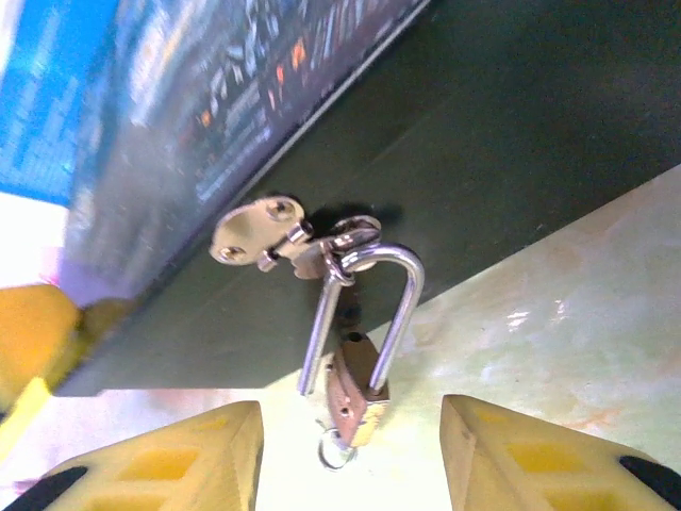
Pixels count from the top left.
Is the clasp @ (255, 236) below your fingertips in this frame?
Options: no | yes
no

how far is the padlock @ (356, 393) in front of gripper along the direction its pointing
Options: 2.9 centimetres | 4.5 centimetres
2.9 centimetres

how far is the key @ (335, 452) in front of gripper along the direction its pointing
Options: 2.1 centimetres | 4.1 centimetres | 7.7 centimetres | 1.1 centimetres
4.1 centimetres

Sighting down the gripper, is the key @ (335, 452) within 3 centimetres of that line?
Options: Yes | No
No

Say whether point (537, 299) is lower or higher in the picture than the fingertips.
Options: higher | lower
higher

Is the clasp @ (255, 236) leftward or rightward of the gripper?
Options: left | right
left

